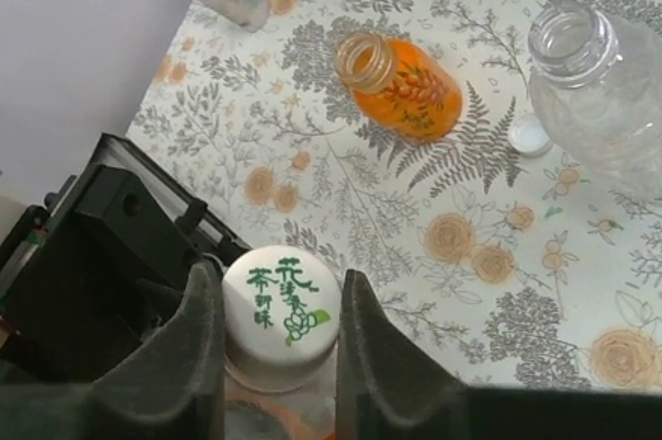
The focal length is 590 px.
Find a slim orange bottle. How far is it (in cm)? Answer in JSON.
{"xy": [395, 82], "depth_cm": 41.8}
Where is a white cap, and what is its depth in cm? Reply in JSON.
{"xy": [282, 293], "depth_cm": 12.4}
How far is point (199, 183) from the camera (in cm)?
66.2
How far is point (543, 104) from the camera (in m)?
0.267
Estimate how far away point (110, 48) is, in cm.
74.5
